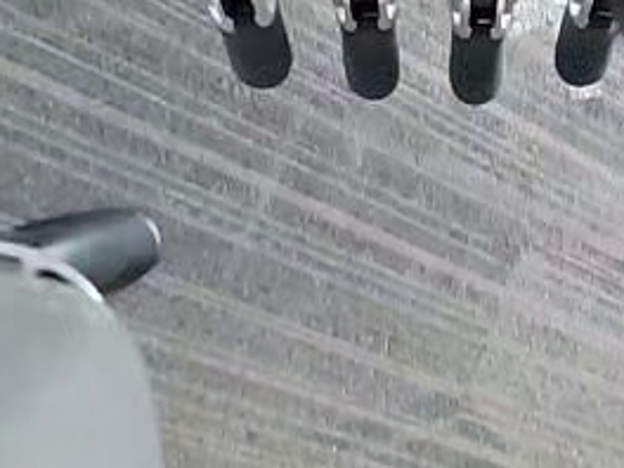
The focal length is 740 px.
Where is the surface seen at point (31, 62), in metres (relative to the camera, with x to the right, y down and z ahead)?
(-0.201, -0.129, 0.607)

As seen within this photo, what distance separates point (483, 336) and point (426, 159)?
0.625 feet

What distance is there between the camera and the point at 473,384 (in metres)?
0.737

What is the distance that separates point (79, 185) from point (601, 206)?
0.498 meters

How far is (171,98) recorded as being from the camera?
0.632 metres

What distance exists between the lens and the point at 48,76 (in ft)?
2.002

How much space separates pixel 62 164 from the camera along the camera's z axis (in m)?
0.620

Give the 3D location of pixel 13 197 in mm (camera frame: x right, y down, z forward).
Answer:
(-213, -29, 616)

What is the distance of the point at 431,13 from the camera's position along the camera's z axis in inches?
26.61

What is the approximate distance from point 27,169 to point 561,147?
0.476 meters

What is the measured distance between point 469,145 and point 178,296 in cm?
29.3

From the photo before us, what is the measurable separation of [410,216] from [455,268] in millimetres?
72

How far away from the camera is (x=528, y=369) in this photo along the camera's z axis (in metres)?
0.752

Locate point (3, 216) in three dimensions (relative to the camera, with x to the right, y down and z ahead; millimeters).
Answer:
(-220, -15, 618)

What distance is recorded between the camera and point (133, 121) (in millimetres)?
627

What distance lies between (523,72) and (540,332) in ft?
0.890

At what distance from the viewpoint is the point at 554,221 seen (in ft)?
2.424

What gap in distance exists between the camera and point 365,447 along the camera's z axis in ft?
2.345
